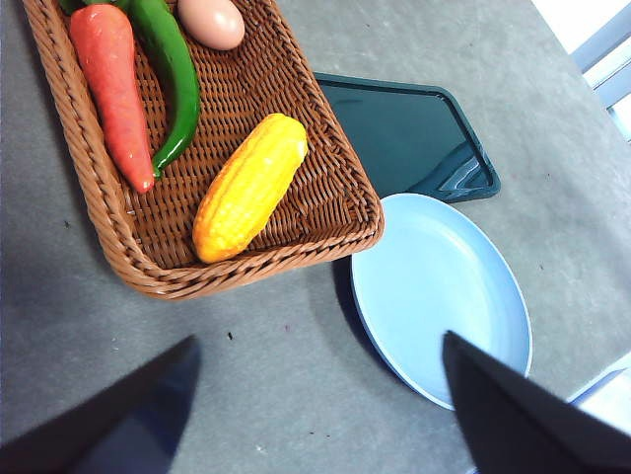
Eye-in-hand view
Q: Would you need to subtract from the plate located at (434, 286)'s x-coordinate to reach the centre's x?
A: Yes
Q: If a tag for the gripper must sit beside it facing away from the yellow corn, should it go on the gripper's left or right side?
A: Right
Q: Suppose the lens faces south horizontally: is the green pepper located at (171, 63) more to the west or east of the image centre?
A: East
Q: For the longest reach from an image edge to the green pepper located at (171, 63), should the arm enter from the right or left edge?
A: Right
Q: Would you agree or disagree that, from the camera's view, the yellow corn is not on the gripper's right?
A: Agree
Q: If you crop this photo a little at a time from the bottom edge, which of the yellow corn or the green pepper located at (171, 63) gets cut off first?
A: The yellow corn
